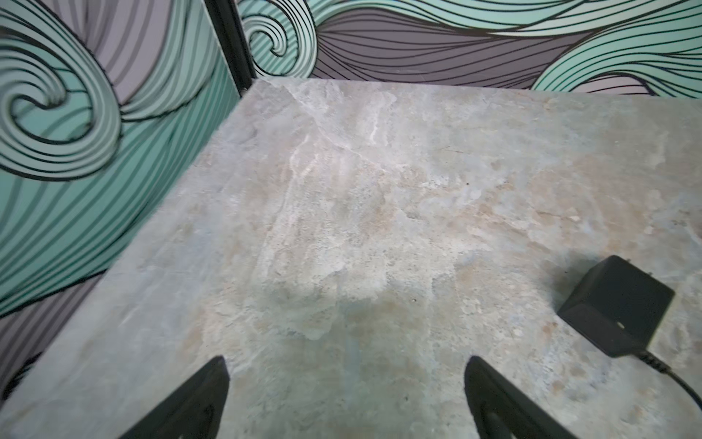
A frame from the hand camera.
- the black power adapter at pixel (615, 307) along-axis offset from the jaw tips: 5.0 cm
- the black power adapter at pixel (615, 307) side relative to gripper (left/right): Right
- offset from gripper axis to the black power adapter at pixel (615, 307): Right by 16.6 cm, then down by 2.1 cm
